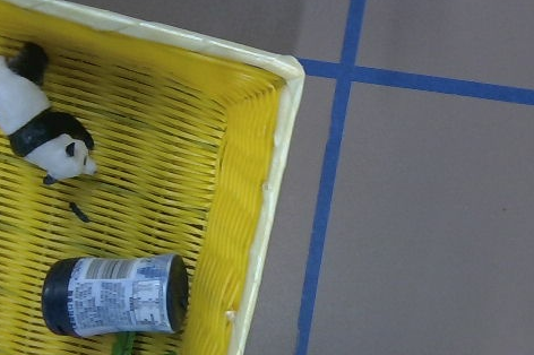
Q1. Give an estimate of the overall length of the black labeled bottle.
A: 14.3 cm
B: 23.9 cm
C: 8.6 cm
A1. C

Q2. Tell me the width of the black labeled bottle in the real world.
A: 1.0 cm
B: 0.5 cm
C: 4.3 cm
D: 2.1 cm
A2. C

